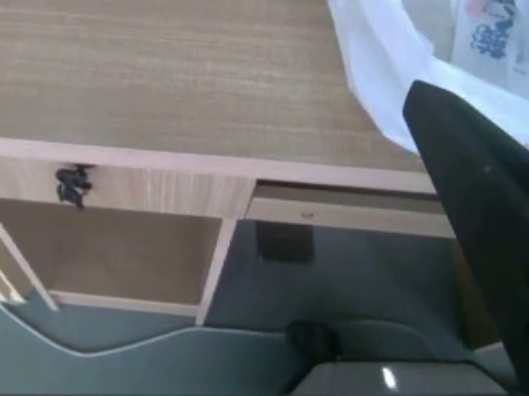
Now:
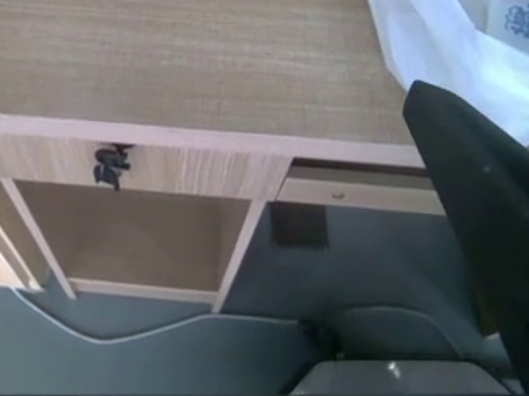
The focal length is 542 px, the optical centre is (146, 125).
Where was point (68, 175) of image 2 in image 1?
[33, 193]
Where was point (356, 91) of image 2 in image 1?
[319, 111]
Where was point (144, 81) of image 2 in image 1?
[104, 101]
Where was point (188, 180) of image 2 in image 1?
[154, 198]
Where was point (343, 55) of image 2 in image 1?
[307, 74]
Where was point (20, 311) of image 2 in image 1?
[3, 323]
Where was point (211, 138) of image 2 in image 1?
[169, 159]
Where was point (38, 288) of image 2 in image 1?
[20, 300]
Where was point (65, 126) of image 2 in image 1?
[22, 147]
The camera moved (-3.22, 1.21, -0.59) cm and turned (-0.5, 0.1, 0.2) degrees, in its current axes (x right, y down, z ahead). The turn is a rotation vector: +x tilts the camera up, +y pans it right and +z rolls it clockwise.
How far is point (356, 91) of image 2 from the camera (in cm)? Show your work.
Match in image 1: (319, 111)
Lens distortion: small
Corrected for the turn = (319, 111) rotated by (0.5, -0.1, -0.2) degrees = (318, 106)
Parallax in x = 318 - 356 = -38 px
Pixels from centre = 318 - 146 = 172 px
Depth = (focal length * move right - pixels from centre * move ahead) / parallax = (542 * (-3.22) - 172 * (-0.59)) / (-38) = (-1745.24 - (-101.48)) / (-38) = -1643.76 / (-38) = 43.3 cm
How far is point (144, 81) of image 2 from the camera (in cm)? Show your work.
Match in image 1: (104, 101)
Lens distortion: small
Corrected for the turn = (104, 101) rotated by (0.5, -0.1, -0.2) degrees = (103, 96)
Parallax in x = 103 - 144 = -41 px
Pixels from centre = 103 - 146 = -43 px
Depth = (focal length * move right - pixels from centre * move ahead) / parallax = (542 * (-3.22) - (-43) * (-0.59)) / (-41) = (-1745.24 - 25.37) / (-41) = -1770.61 / (-41) = 43.2 cm
